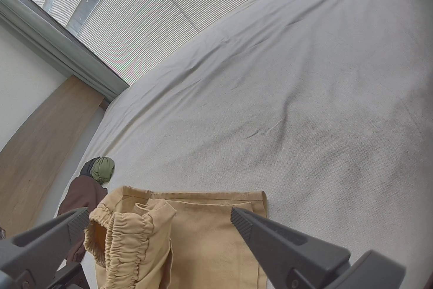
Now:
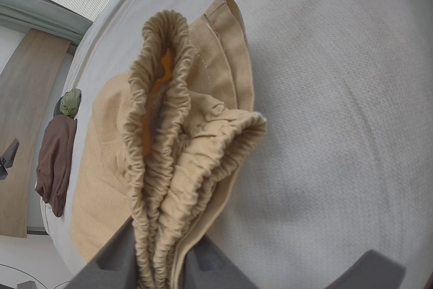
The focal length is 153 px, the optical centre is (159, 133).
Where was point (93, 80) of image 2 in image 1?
[130, 163]
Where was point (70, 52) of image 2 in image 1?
[102, 106]
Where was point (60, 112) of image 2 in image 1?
[91, 175]
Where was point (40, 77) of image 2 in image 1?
[71, 123]
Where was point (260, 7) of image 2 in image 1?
[275, 189]
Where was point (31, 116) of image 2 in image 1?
[54, 158]
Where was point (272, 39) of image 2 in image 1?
[274, 219]
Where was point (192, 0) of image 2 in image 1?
[231, 149]
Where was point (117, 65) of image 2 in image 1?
[159, 169]
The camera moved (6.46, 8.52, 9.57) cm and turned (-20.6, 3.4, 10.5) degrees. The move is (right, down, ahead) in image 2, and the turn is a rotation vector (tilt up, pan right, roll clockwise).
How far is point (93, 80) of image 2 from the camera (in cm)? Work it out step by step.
In image 1: (130, 163)
Lens distortion: too large to triangulate
Depth ~ 39.1 cm
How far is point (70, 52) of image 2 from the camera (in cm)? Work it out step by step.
In image 1: (102, 106)
Lens distortion: too large to triangulate
Depth ~ 114.4 cm
